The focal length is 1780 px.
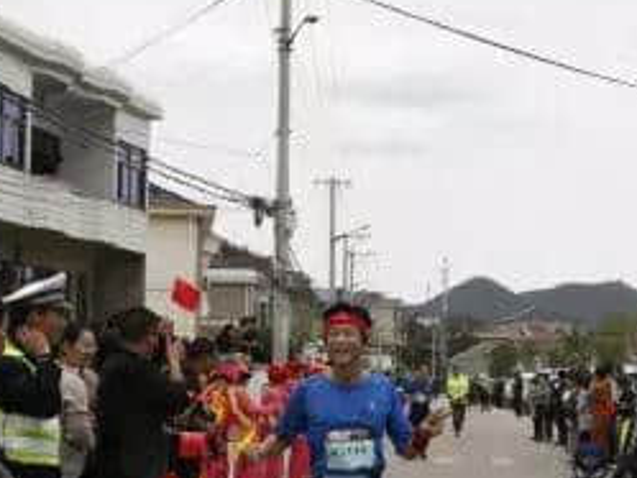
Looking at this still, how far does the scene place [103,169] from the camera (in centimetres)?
4731

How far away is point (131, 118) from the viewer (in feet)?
162

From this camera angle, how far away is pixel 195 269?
62471 millimetres

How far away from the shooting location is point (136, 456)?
33.5ft

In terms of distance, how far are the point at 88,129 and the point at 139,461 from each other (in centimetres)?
3746

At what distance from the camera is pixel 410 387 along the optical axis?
45.4 meters

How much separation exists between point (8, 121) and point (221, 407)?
2313 centimetres

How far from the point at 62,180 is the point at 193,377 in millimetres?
33300

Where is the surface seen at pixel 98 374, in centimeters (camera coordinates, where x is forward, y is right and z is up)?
(1104, -136, -84)

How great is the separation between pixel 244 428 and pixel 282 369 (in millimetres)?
4557

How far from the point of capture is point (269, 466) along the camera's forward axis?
21.8 m

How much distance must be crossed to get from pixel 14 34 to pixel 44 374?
106 ft

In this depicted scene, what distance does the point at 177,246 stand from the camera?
63.3 metres

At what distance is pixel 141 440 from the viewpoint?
10.2m

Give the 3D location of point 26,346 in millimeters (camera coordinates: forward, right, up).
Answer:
(9202, -1495, -554)

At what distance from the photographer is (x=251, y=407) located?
20119 millimetres

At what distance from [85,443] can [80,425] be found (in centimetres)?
12

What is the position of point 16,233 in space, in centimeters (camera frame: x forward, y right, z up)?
(4199, -704, 11)
